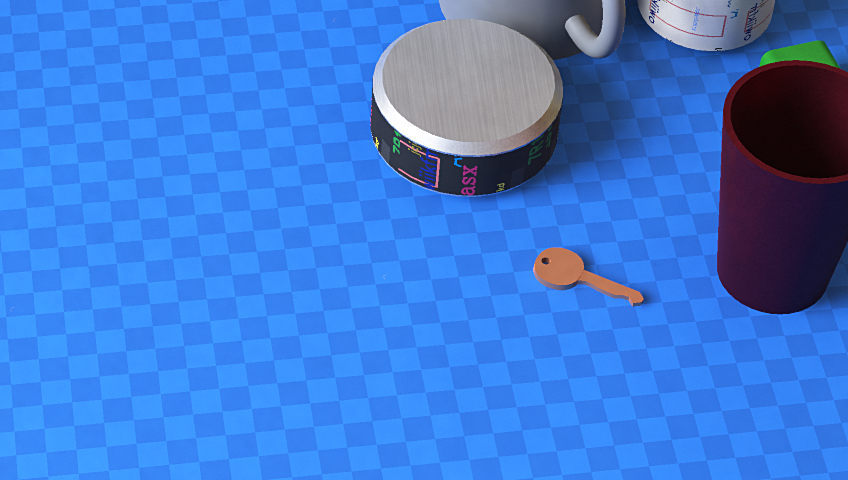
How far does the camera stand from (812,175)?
1.126 metres

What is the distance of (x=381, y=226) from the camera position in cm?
114.6

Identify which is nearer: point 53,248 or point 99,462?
point 99,462

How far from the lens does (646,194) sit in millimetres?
1167

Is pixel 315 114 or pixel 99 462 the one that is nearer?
pixel 99 462

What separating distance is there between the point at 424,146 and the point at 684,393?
0.157 m

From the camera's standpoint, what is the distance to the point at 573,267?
1.131 meters

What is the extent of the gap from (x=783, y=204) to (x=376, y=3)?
264 millimetres

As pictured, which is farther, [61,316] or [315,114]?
[315,114]

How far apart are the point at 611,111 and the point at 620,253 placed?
0.086m

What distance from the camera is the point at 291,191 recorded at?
1.157 metres

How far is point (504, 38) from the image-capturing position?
117.7cm

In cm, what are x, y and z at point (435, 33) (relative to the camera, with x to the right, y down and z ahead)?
(0.5, -9.3, 117.7)

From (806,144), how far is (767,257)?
0.058 metres

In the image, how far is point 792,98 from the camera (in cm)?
110.2

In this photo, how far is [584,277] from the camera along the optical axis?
1.129 m

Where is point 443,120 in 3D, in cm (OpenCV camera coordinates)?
(0.9, -5.2, 114.2)
